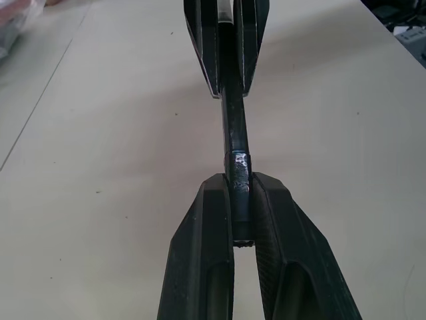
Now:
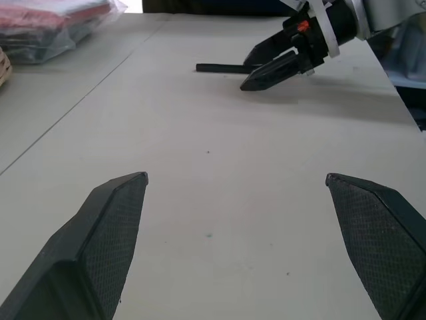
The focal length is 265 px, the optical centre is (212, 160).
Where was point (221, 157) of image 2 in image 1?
[188, 118]
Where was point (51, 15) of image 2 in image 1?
out of view
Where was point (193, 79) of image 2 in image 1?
[140, 48]
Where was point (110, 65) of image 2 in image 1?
[52, 62]
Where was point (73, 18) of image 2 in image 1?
out of view
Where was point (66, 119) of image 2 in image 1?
[25, 131]
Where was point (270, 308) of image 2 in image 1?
hidden
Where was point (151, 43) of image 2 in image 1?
[87, 24]
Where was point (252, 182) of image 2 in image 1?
hidden
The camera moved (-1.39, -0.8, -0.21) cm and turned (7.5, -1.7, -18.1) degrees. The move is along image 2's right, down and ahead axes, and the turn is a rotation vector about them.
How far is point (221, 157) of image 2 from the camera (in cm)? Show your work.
In image 1: (188, 118)
Lens distortion: small
Without the rotation = (188, 118) rotated by (-7.5, 1.7, 18.1) degrees = (205, 148)
Parallax in x = 205 - 221 = -16 px
Pixels from centre = 205 - 212 = -7 px
Depth = (focal length * move right - pixels from centre * move ahead) / parallax = (265 * (-1.39) - (-7) * (-0.21)) / (-16) = (-368.35 - 1.47) / (-16) = -369.82 / (-16) = 23.1 cm
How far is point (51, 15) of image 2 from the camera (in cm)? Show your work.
In image 1: out of view, so can't triangulate
Estimated depth: about 35.9 cm
